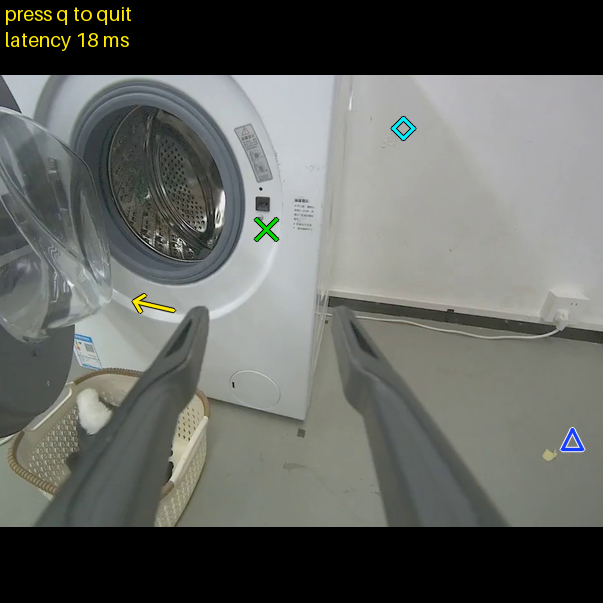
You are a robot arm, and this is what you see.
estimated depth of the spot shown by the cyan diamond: 84.5 cm.
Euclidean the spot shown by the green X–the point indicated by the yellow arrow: 34.4 cm.
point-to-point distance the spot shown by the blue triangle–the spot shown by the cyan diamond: 83.1 cm.
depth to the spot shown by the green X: 49.4 cm.
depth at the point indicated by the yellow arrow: 61.8 cm.
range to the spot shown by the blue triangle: 71.8 cm.
